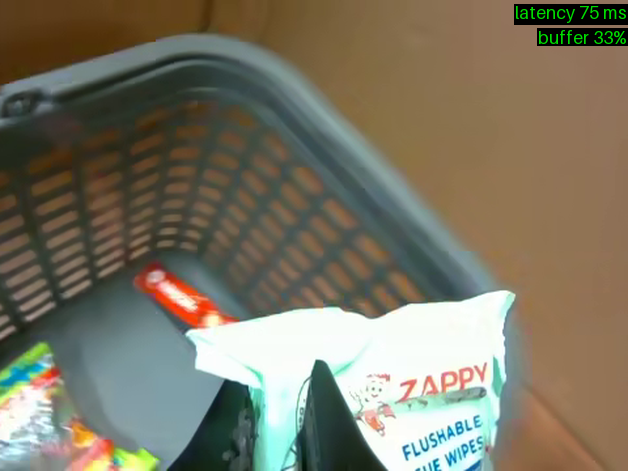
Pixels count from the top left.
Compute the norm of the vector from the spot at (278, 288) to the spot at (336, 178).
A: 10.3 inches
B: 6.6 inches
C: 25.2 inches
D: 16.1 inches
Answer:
B
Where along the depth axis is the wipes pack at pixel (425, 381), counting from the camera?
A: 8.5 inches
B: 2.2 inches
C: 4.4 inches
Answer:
C
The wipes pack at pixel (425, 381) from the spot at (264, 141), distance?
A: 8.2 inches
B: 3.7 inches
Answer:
A
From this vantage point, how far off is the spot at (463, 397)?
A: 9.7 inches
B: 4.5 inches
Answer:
B
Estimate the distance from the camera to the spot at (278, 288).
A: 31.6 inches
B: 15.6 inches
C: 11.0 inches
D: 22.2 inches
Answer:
B
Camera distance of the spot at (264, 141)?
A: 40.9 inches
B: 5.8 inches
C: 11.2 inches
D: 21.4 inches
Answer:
C
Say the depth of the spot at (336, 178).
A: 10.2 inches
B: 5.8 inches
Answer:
A
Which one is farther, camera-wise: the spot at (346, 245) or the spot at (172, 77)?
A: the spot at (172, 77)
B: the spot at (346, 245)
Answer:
B
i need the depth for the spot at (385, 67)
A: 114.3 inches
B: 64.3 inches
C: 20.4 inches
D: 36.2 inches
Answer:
C
